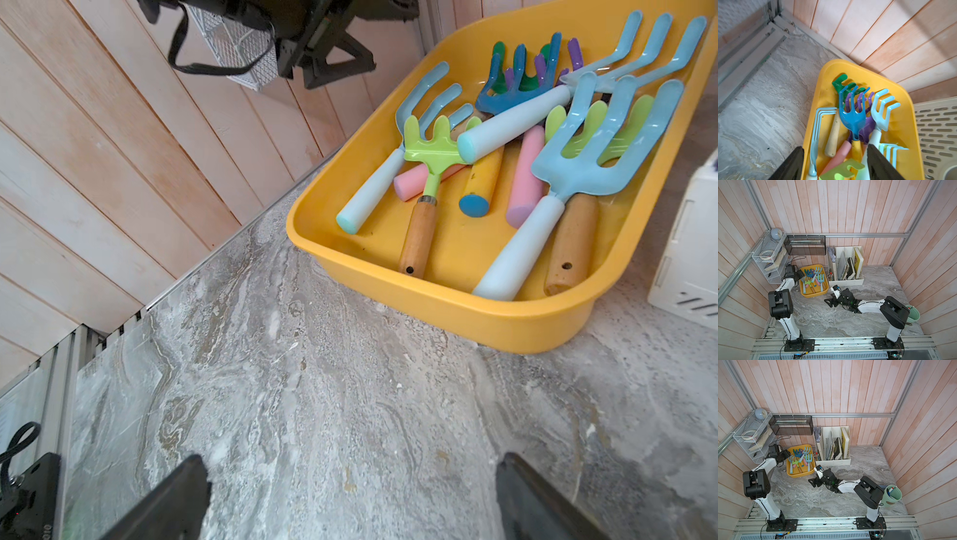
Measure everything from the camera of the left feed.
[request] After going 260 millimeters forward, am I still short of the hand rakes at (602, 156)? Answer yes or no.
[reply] No.
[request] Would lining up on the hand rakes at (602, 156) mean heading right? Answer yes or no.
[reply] Yes.
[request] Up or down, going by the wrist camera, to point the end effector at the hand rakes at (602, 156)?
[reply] Up, in the camera frame.
